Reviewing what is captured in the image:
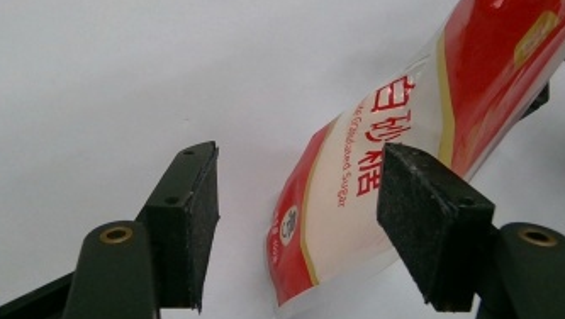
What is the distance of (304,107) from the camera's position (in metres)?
0.305

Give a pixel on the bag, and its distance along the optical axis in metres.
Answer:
[414,133], 0.152 metres

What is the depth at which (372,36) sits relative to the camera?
1.292ft

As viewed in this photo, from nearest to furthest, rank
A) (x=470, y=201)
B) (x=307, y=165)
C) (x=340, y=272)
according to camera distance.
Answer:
1. (x=470, y=201)
2. (x=340, y=272)
3. (x=307, y=165)

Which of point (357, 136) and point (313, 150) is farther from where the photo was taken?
point (313, 150)

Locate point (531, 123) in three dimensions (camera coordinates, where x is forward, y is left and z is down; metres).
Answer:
(0.416, -0.272, -0.040)

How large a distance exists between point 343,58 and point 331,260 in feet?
0.813

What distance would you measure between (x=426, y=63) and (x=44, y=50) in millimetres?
243

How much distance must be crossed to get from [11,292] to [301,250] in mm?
143

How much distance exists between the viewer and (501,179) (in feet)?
1.148

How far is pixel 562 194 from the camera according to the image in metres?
0.371

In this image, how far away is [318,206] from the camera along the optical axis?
17.0 centimetres

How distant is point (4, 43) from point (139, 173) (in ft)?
0.435

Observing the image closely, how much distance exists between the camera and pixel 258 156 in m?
0.263

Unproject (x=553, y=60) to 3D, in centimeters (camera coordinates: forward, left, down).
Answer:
(8.9, -6.3, -2.3)

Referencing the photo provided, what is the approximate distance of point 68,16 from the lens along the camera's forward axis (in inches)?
10.52

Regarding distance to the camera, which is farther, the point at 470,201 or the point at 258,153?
the point at 258,153

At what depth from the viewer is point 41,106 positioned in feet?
0.733
